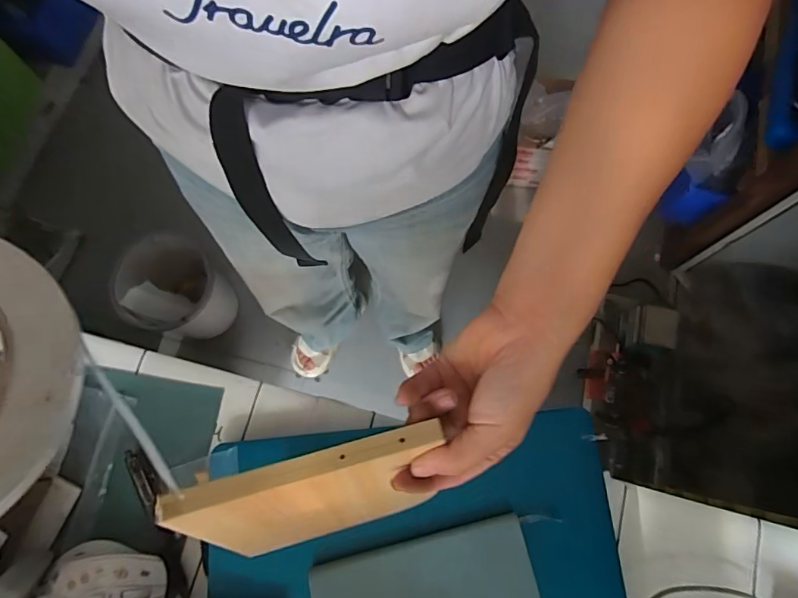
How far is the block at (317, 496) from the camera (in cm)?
30.3
